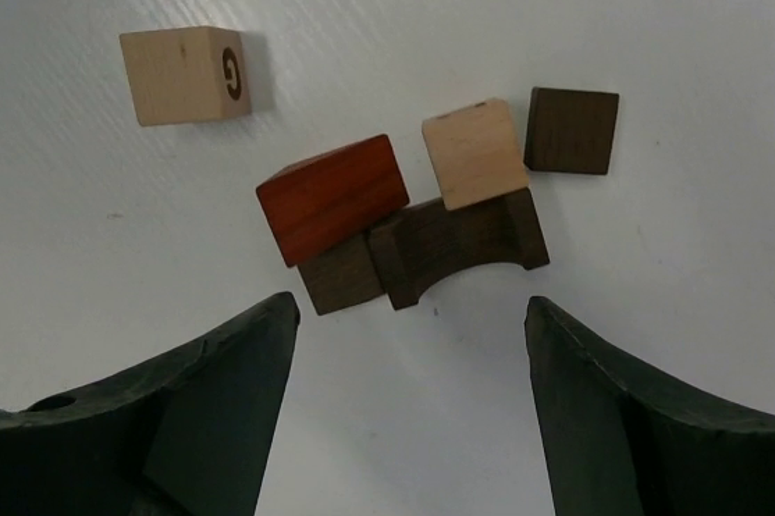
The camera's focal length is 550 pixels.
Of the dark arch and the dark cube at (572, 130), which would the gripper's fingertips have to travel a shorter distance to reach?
The dark arch

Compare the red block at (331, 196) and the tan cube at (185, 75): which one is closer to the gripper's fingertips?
The red block

